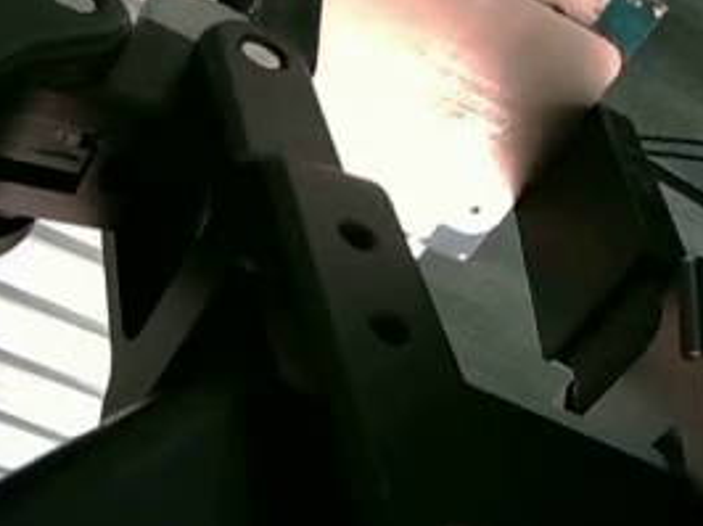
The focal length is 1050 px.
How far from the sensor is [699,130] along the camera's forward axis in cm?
139.9

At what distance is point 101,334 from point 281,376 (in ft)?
1.40

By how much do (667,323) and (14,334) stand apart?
16.44 inches

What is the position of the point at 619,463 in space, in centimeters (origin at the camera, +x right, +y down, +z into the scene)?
(2.3, 1.7, 9.3)

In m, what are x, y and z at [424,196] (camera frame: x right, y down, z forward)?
(0.011, -0.011, 0.165)

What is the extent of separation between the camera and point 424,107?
0.503ft

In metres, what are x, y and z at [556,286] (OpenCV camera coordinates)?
(0.029, 0.003, 0.147)

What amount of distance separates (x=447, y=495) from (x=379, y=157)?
9.4 centimetres

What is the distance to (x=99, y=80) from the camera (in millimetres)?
105

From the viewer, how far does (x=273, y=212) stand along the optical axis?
0.292 feet

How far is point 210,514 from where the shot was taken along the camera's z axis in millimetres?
71

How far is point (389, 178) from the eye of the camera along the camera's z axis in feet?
0.53

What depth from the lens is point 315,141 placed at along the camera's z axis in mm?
102

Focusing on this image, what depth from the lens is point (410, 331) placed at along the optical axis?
8.3 cm

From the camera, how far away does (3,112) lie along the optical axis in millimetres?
102

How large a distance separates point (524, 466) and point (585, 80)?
0.08 m

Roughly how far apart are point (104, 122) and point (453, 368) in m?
0.05
